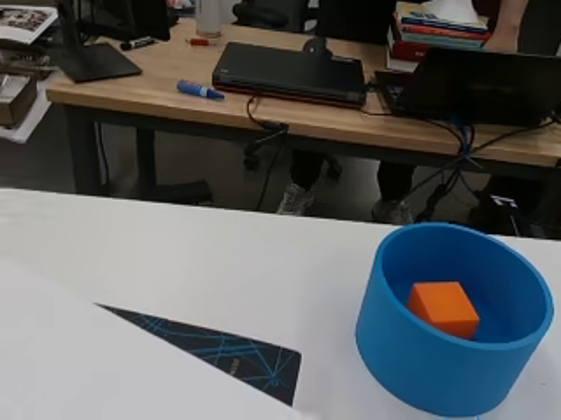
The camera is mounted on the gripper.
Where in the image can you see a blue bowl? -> (x=437, y=359)
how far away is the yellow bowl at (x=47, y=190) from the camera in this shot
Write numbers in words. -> No yellow bowl visible.
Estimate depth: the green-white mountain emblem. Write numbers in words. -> Green-white mountain emblem not visible.
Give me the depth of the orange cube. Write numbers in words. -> Fifty-three centimetres.
